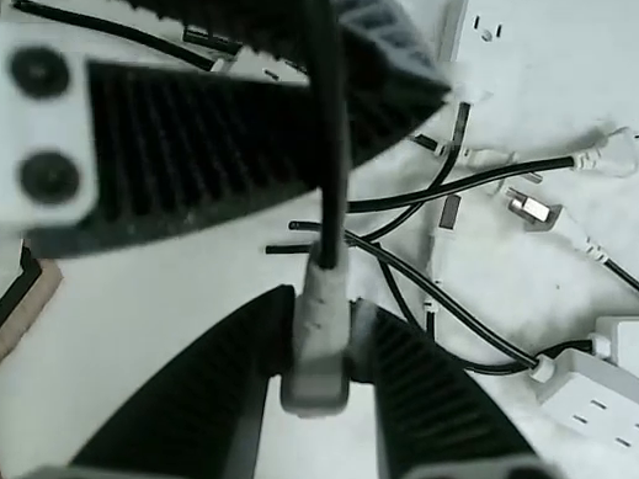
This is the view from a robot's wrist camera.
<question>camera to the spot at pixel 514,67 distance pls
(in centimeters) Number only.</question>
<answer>26.1</answer>
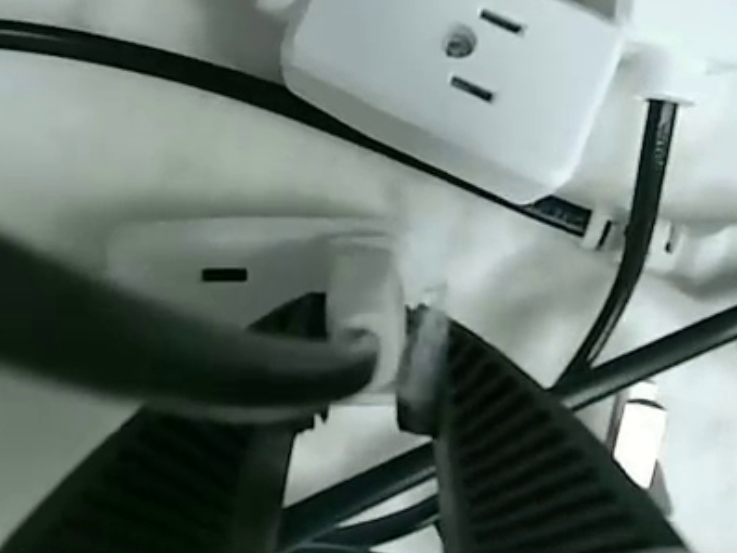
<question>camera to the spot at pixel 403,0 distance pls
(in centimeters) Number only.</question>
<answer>12.0</answer>
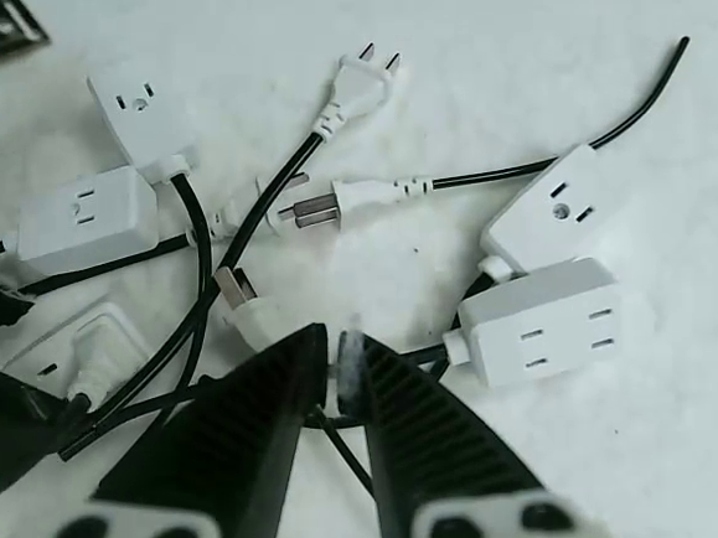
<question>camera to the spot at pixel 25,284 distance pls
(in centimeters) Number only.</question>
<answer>22.7</answer>
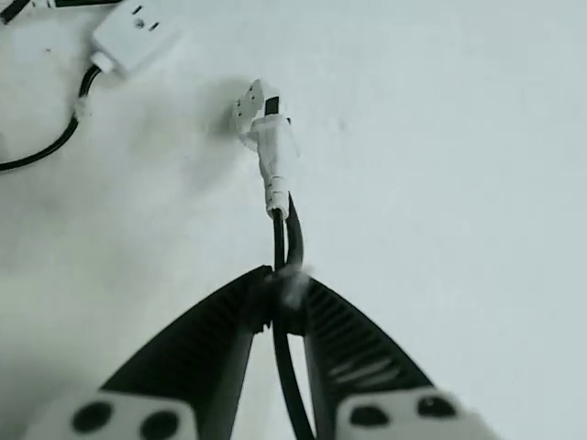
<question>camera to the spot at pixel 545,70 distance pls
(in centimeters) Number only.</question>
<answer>34.3</answer>
